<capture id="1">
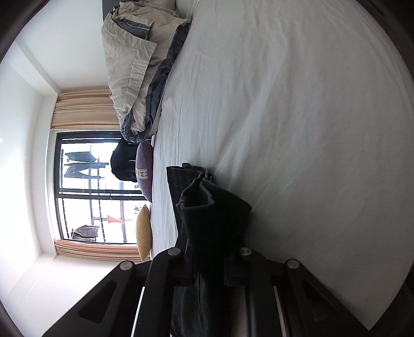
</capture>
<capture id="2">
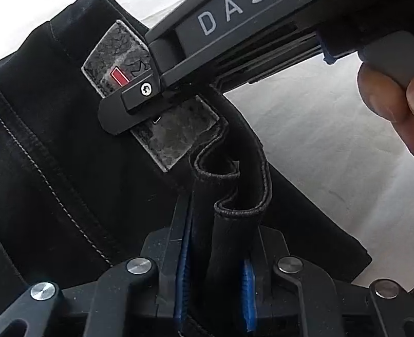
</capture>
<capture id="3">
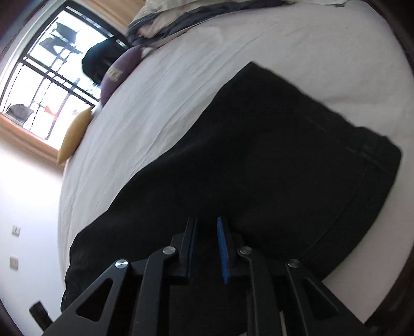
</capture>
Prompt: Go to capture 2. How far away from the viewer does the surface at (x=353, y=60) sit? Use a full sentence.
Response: The camera sees the surface at (x=353, y=60) at a depth of 11.9 inches.

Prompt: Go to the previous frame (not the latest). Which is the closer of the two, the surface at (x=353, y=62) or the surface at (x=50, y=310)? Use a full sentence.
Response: Looking at the surface at (x=353, y=62) and the surface at (x=50, y=310), what sits nearer the lens is the surface at (x=50, y=310).

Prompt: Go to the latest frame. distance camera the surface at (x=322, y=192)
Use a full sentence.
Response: The image puts the surface at (x=322, y=192) at a depth of 3.4 inches.

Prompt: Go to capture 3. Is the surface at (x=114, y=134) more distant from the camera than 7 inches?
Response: yes

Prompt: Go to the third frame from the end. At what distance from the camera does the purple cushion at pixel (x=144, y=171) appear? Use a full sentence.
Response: The purple cushion at pixel (x=144, y=171) sits 42.0 inches from the camera.

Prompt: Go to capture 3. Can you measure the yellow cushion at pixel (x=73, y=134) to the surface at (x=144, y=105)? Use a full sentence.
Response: A straight line from the yellow cushion at pixel (x=73, y=134) to the surface at (x=144, y=105) would be 30.3 inches long.

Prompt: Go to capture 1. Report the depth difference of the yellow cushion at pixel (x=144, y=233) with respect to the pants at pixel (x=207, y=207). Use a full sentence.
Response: Seen from the camera, the yellow cushion at pixel (x=144, y=233) lies further off than the pants at pixel (x=207, y=207) by about 42.1 inches.

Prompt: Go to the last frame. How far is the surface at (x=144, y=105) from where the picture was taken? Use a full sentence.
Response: The range from the camera to the surface at (x=144, y=105) is 14.0 inches.

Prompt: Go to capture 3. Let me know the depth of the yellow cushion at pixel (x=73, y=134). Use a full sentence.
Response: The image puts the yellow cushion at pixel (x=73, y=134) at a depth of 28.5 inches.

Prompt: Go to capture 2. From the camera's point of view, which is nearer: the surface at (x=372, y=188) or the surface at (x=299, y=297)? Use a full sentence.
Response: Of the surface at (x=372, y=188) and the surface at (x=299, y=297), the camera is closer to the surface at (x=299, y=297).

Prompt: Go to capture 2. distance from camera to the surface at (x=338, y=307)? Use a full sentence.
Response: The estimated depth of the surface at (x=338, y=307) from the camera is 2.7 inches.

